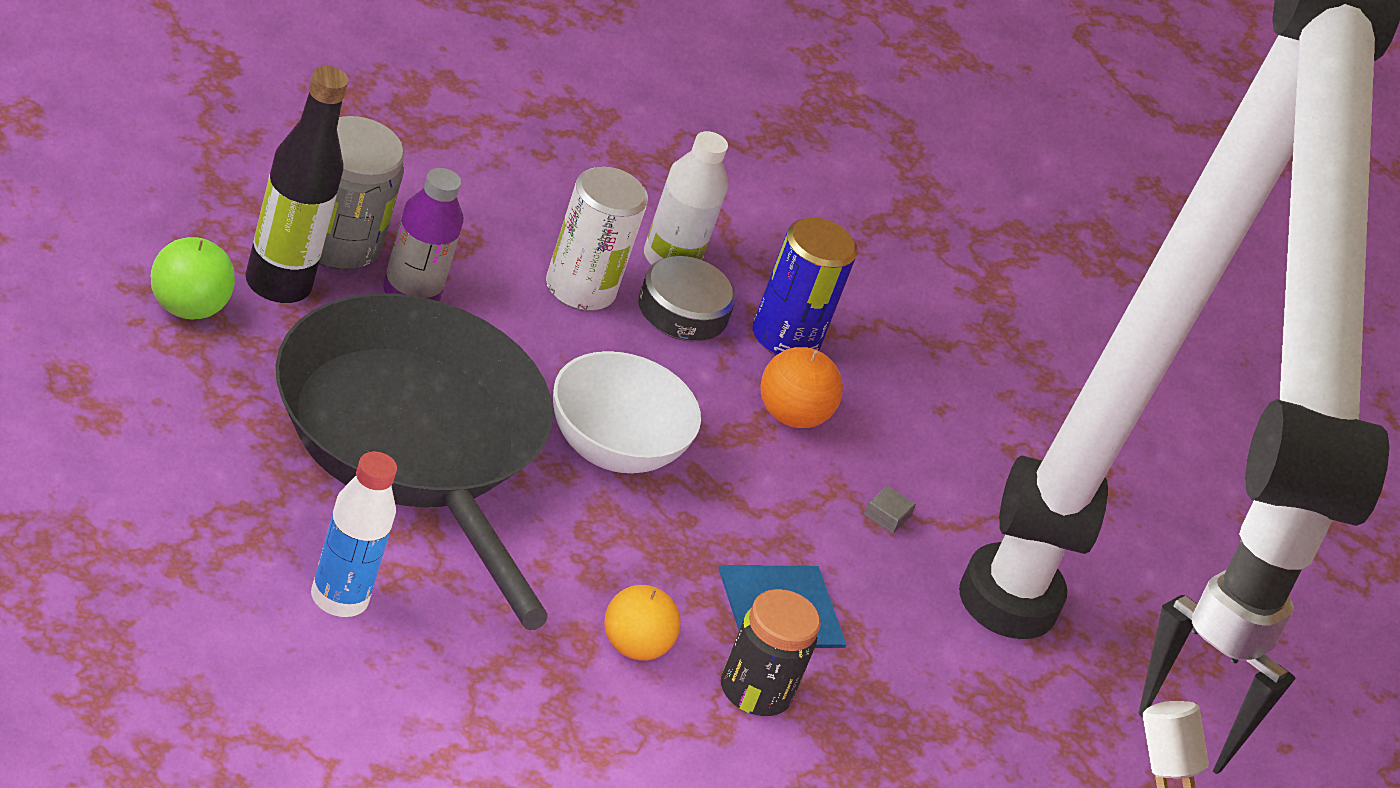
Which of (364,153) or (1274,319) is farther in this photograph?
(1274,319)

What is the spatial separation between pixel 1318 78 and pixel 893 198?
102.9cm

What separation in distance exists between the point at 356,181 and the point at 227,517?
356 millimetres

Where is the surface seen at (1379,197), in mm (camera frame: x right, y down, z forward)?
(704, -204, 3714)

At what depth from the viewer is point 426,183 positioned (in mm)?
3111

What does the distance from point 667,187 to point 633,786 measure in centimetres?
66.3

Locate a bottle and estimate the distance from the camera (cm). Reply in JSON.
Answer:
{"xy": [300, 196], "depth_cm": 305.8}

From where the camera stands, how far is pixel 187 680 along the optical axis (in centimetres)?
278.8

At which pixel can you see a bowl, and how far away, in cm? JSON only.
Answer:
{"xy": [624, 411], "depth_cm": 314.4}

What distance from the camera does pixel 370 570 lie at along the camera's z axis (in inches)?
112.38

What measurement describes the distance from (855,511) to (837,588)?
102mm

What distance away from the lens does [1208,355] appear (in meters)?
3.440

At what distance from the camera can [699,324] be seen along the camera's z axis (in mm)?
3230

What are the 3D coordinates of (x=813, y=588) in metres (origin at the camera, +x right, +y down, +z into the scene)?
(0.097, 0.165, 3.048)

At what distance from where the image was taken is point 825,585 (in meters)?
3.054

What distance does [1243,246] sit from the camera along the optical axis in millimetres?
3586

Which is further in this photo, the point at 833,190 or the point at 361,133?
the point at 833,190

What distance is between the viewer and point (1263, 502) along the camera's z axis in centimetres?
235.6
